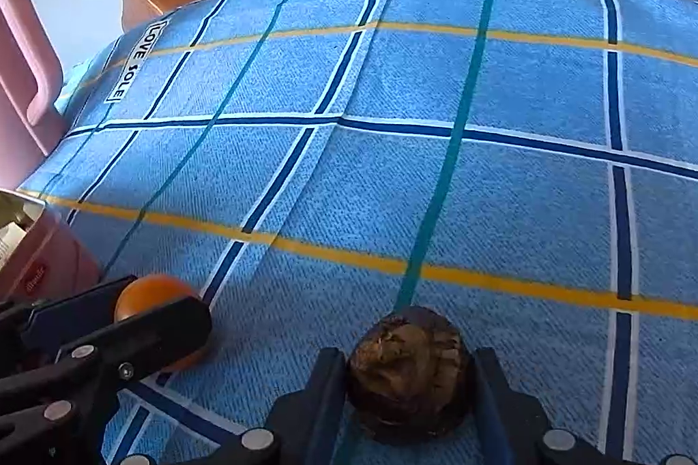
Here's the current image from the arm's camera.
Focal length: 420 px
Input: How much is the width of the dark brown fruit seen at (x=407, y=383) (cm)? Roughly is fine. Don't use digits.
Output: Three centimetres
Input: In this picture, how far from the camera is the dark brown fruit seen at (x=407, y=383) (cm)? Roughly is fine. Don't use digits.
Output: Ten centimetres
